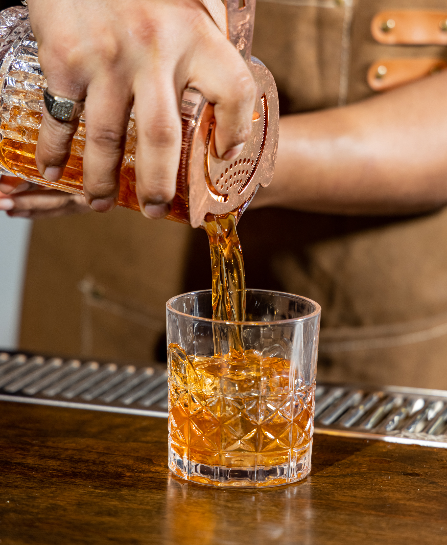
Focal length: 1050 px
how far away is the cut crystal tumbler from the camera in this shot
approx. 565 mm
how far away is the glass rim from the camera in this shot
approx. 551 mm
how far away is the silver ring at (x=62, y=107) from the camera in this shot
approx. 538 mm
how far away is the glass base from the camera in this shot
approx. 570 mm
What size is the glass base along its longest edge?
approx. 75 mm
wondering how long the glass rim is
approx. 85 mm
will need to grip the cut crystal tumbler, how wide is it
approx. 79 mm
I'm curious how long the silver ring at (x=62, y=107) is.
approx. 20 mm
